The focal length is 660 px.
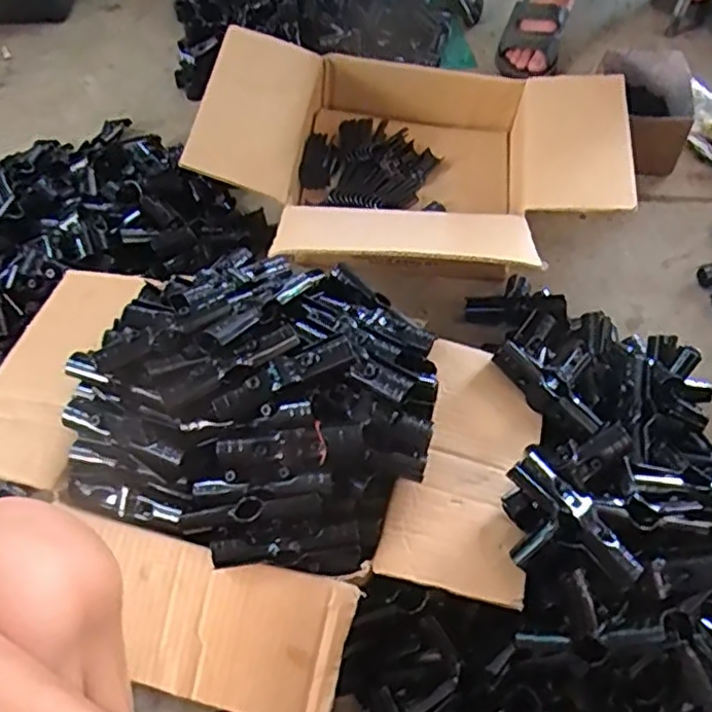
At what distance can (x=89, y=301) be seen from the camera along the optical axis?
755 mm

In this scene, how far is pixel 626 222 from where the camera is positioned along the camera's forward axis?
1036 millimetres

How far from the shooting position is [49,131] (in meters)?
1.23

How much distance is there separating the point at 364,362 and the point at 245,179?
35.8 centimetres

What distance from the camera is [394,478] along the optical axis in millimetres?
638

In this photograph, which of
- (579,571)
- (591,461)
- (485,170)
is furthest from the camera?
(485,170)

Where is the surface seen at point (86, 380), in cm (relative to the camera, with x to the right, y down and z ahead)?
(-26.6, 2.4, 65.8)

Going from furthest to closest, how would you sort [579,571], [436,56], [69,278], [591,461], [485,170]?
[436,56], [485,170], [69,278], [591,461], [579,571]

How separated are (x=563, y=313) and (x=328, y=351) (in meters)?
0.39

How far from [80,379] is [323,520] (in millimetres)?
287

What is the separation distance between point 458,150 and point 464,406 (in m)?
0.50

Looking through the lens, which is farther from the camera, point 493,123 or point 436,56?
point 436,56

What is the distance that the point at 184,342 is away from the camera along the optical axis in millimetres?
607

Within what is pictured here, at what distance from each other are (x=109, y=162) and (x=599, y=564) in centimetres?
87.7

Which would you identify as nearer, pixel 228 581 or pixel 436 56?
pixel 228 581

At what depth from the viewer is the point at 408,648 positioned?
61.5 cm

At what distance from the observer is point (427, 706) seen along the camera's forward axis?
59.7cm

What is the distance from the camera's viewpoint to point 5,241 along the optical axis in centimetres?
87.6

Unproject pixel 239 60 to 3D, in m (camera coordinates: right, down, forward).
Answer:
(-0.154, -0.389, 0.874)

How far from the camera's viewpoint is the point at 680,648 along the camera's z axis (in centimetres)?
56.3

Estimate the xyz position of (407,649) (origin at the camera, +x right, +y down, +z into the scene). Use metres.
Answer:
(0.048, 0.271, 0.614)

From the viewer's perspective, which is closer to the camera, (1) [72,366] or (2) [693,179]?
(1) [72,366]

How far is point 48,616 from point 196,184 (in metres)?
0.76
